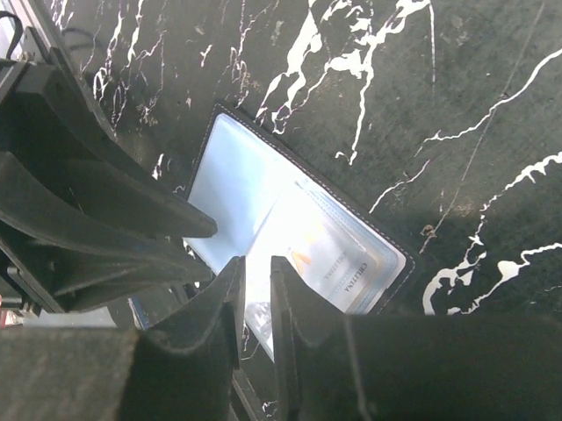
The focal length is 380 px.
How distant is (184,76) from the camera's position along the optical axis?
271 mm

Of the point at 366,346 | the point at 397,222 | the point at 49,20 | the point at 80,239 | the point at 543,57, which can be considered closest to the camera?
the point at 366,346

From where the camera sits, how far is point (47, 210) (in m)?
0.144

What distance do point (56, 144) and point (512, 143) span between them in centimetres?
19.1

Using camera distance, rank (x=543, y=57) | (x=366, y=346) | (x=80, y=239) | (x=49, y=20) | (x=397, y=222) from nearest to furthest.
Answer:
(x=366, y=346), (x=543, y=57), (x=80, y=239), (x=397, y=222), (x=49, y=20)

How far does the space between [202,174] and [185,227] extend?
4.3 cm

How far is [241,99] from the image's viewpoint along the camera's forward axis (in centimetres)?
23.4

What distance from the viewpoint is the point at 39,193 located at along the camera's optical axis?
141mm

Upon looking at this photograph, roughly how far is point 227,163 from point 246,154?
1.6 cm

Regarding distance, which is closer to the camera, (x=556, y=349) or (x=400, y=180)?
(x=556, y=349)

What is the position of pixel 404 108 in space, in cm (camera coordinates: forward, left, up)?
(16.7, -5.3, 4.4)

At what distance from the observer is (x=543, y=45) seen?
13.3cm

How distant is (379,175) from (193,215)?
10.7cm

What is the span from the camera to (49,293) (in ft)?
0.568

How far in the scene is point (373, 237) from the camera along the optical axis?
0.178 meters

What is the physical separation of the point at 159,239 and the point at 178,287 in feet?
0.308

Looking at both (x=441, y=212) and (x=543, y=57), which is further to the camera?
(x=441, y=212)

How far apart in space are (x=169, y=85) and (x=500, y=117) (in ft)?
0.742

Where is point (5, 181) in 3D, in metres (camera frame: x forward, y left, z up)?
(0.127, 0.096, 0.010)

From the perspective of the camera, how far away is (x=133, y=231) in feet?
0.731

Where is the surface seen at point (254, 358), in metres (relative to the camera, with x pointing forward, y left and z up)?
(0.248, 0.018, -0.097)

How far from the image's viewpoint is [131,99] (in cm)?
32.6

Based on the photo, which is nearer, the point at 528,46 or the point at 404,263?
the point at 528,46
